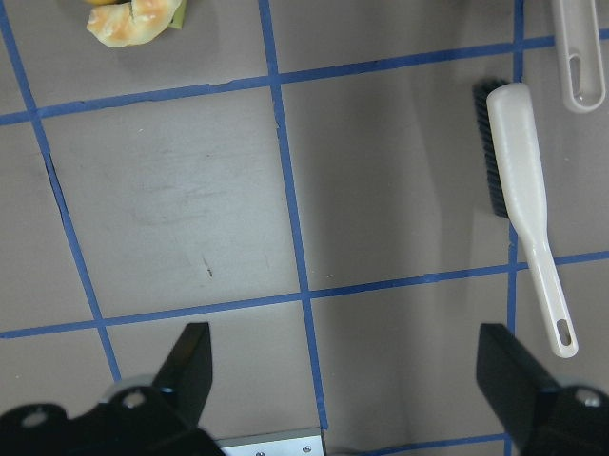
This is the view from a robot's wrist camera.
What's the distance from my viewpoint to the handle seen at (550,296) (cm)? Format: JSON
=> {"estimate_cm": 43.8}
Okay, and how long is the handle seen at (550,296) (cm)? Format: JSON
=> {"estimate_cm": 11.8}
